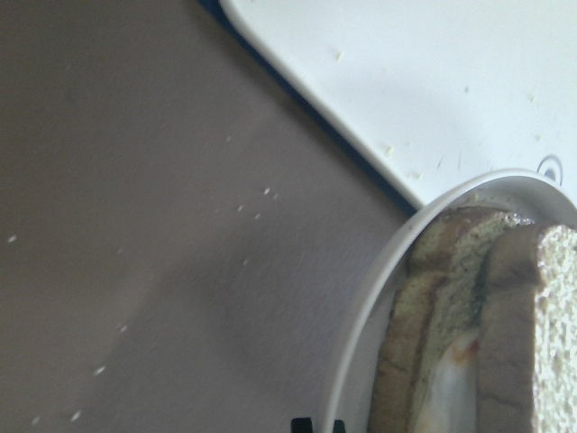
depth reading for the spot at column 115, row 289 ... 16.7 cm
the spot at column 463, row 368 camera distance ... 15.1 cm
est. distance the spot at column 62, row 209 to the spot at column 76, row 124 ... 3.2 cm
the spot at column 500, row 117 distance from viewpoint ... 27.1 cm
camera range to the spot at column 76, row 124 ... 15.5 cm
the spot at column 67, row 393 distance to camera ... 16.2 cm
